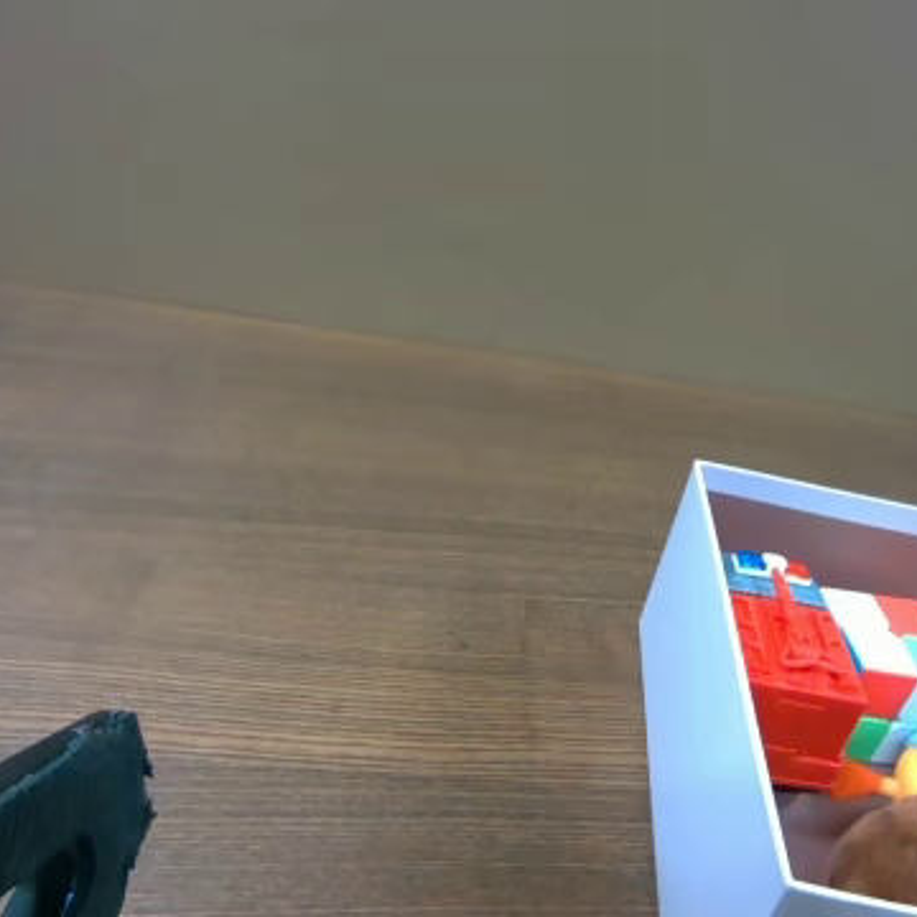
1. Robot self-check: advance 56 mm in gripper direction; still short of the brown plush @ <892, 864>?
yes
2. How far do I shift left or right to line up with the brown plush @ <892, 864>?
right 4.0 in
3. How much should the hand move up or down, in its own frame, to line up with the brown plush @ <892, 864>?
down 5.4 in
